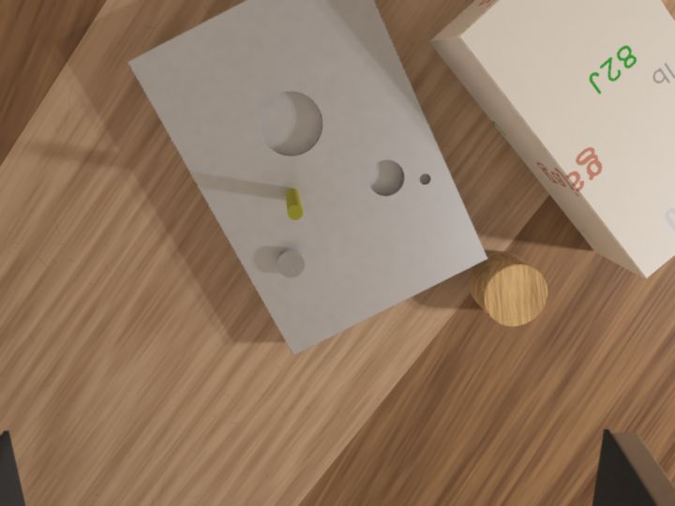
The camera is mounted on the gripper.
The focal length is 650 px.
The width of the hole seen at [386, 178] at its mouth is 20 mm.
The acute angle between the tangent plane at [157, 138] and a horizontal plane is 0 degrees.
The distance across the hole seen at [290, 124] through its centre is 34 mm.
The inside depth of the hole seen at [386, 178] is 8 mm.
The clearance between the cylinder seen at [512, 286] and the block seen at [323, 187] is 6 mm.
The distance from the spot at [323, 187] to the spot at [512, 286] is 122 mm.
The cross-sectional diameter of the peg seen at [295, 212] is 7 mm.
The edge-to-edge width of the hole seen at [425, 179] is 6 mm.
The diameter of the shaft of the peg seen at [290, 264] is 15 mm.
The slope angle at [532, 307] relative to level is 0 degrees.
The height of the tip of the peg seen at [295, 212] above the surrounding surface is 48 mm.
